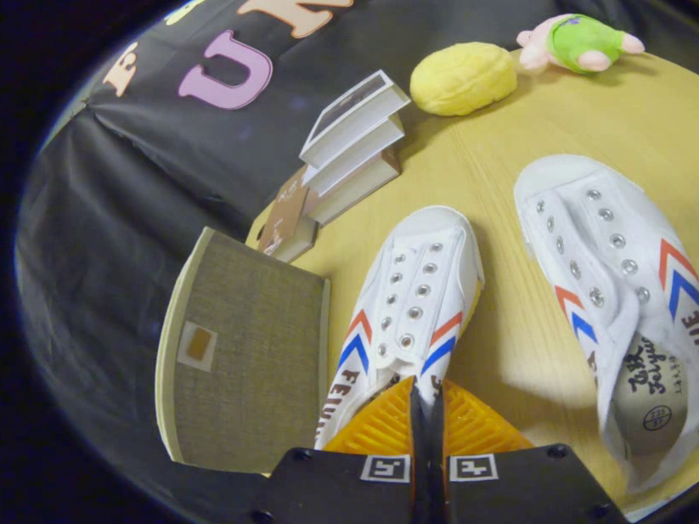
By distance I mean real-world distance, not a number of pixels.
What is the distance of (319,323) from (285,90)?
78.7cm

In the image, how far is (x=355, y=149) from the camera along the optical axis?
14.37 inches

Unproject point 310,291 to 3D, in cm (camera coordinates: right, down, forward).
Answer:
(-5.0, 4.1, 34.6)

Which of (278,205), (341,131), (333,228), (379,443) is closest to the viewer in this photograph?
(379,443)

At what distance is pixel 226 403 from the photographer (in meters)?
0.21

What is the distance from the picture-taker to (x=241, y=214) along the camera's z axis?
108.0 cm

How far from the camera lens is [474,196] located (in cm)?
25.6

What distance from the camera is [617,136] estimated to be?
0.14 m

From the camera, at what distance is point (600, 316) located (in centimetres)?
8.6

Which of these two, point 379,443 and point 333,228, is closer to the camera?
point 379,443

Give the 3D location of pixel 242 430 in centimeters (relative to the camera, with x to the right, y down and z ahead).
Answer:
(-11.5, 17.0, 20.0)

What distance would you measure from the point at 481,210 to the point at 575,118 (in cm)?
17.5

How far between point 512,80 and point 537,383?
16.12 inches

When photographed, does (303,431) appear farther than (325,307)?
No

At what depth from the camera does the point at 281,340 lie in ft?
0.93

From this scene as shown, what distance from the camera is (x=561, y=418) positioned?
0.11 m

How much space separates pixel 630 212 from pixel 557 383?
13.3cm

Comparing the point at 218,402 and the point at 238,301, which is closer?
the point at 218,402

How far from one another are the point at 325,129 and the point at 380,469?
1.395 ft

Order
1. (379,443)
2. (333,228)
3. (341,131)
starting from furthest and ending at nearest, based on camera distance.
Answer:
(333,228), (341,131), (379,443)

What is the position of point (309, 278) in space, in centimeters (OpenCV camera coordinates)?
(-5.2, 2.3, 35.5)

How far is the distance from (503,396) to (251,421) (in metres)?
0.22

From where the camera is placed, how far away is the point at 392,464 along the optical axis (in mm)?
62
